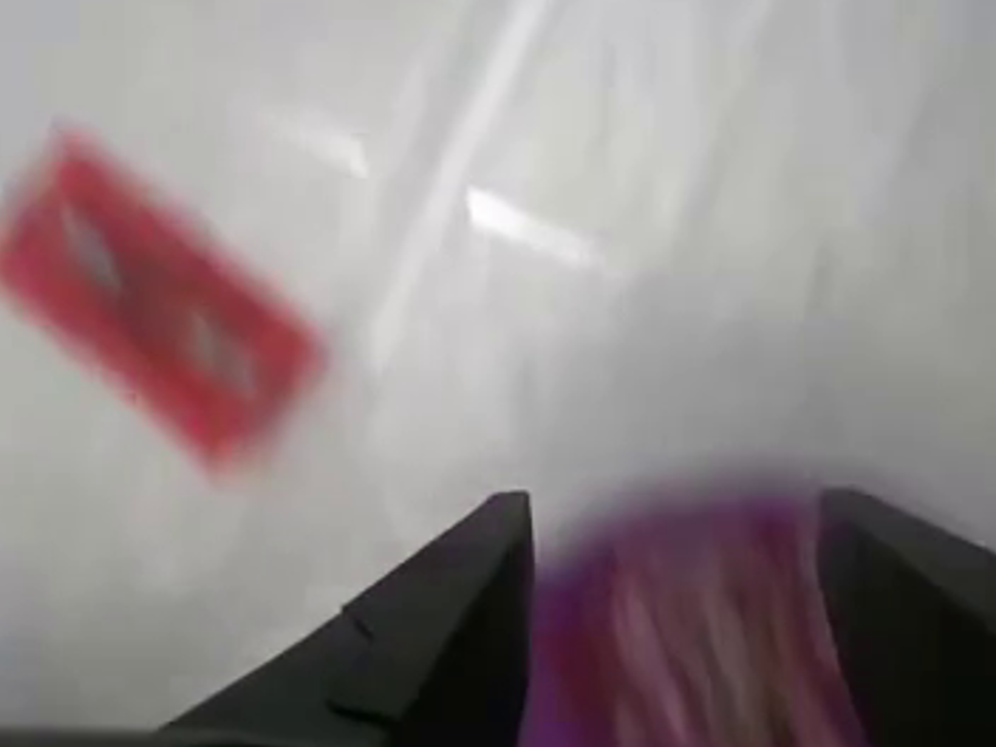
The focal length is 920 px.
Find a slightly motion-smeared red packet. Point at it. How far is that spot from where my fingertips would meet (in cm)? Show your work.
Where the fingertips would meet: at (669, 539), depth ≈ 11.0 cm
Slightly motion-smeared red packet: at (108, 270), depth ≈ 30.4 cm
Forward = object depth - fingertip depth = 30.4 - 11.0 = 19.4 cm
Right of the fingertips ≈ -16.8 cm
Down from the fingertips ≈ -5.5 cm
Straight-line distance = √(forward² + right² + down²) = √(19.4² + (-16.8)² + (-5.5)²) = 26.2 cm
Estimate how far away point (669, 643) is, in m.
0.303
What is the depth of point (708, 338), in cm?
29.4
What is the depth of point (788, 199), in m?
0.289
